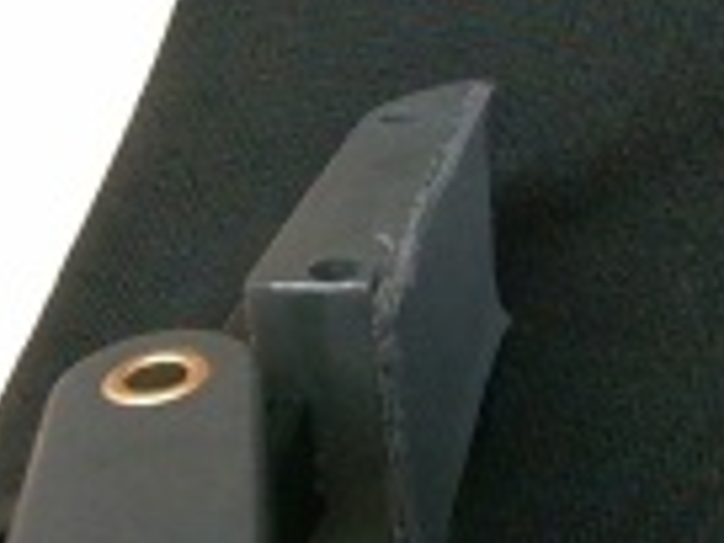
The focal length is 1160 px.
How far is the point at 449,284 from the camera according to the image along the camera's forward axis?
0.310ft

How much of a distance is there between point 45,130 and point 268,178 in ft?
0.113

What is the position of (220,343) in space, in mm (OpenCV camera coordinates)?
(-9, 5, 81)

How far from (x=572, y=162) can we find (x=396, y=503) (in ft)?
0.192

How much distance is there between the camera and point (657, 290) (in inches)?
4.78

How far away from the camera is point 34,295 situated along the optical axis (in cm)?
14.8

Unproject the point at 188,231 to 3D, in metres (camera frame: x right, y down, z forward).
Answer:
(-0.019, -0.005, 0.143)

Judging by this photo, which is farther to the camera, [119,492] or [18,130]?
[18,130]

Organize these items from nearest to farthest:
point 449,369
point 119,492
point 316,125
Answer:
point 119,492 → point 449,369 → point 316,125

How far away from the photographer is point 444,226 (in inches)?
3.68

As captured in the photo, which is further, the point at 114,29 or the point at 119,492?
the point at 114,29

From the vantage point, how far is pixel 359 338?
81mm

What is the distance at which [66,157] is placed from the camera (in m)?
0.159

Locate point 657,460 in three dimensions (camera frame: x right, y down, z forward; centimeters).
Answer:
(2.8, 1.9, 11.1)

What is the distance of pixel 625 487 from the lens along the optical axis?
0.111 metres

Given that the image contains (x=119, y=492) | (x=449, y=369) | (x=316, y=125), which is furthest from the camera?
(x=316, y=125)

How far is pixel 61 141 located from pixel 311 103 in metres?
0.033

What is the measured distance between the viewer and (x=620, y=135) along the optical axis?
13.1 cm

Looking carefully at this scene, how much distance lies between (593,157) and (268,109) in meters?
0.043

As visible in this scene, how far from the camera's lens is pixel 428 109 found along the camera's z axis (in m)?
0.111

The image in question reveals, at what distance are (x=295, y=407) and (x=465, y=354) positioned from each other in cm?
2.1
